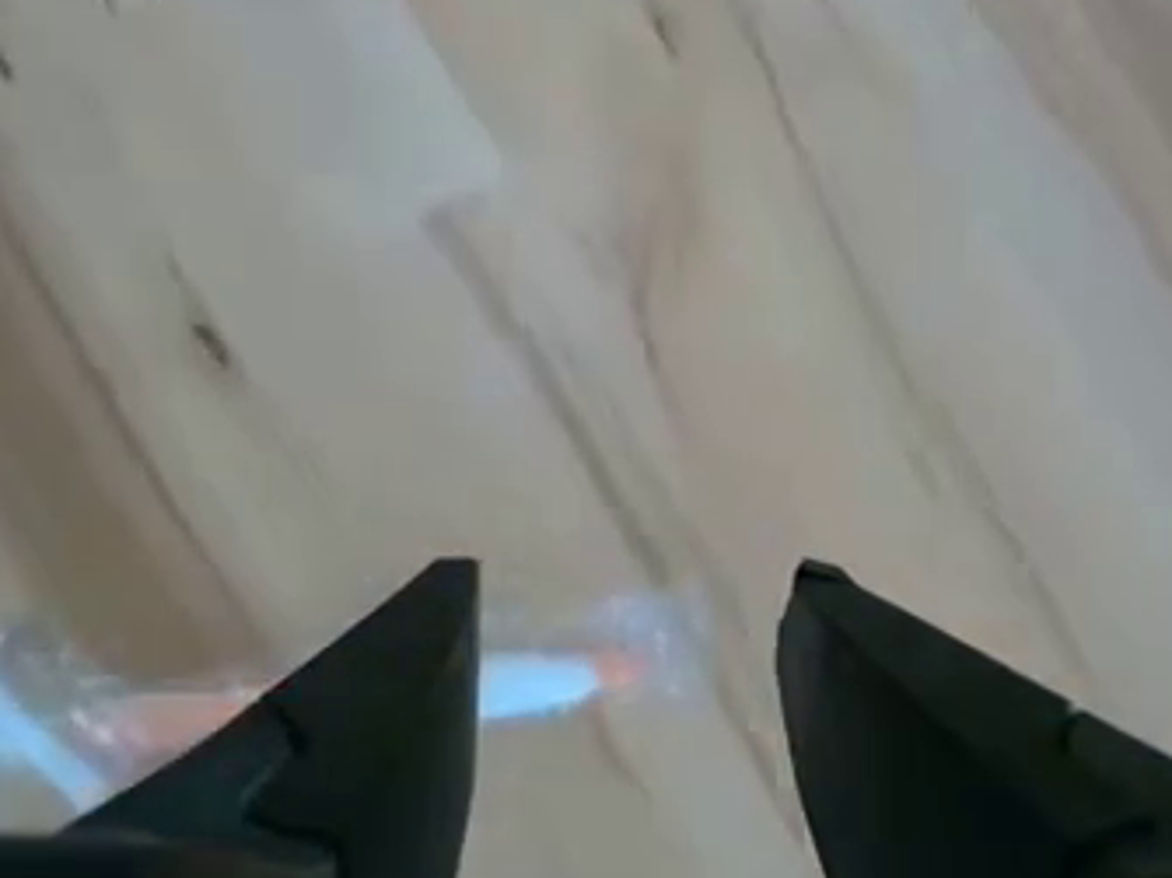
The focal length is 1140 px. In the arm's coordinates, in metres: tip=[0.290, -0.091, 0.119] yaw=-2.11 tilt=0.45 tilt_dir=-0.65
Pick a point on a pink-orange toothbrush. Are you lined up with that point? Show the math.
Pink-orange toothbrush: at (533, 687)
Going straight down, the gripper lands at: (544, 554)
Error right in the image ≈ -0.003 m
Error up in the image ≈ -0.028 m
Image right, in the arm's axes = (cos(yaw), sin(yaw)) = (cos(-2.11), sin(-2.11)) = (-0.513, -0.858)
Image up, in the arm's axes = (-sin(yaw), cos(yaw)) = (0.858, -0.513)
Move = error right × image right + error up × image up = -0.003 × (-0.513, -0.858) + (-0.028) × (0.858, -0.513) = (-0.022, 0.017) m
New position = tip + move = (0.290, -0.091) + (-0.022, 0.017) = (0.268, -0.074) m
Length of the move = √((-0.022)² + 0.017²) = 0.028 m
Lined up (within 0.02 m)? 0.028 ≥ 0.02, so no
